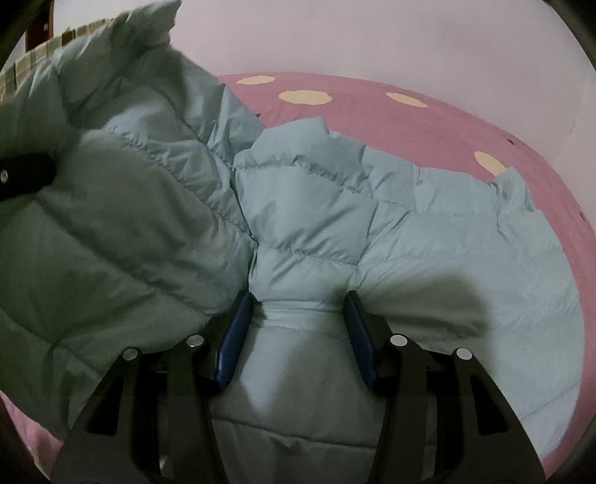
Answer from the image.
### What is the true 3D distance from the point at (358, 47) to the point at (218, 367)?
0.772 m

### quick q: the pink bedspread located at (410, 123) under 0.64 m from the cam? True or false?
true

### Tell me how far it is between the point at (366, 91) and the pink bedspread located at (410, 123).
0.163 m

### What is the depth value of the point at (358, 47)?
0.482 m

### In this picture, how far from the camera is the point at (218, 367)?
0.065 m

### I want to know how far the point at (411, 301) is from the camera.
0.108 m

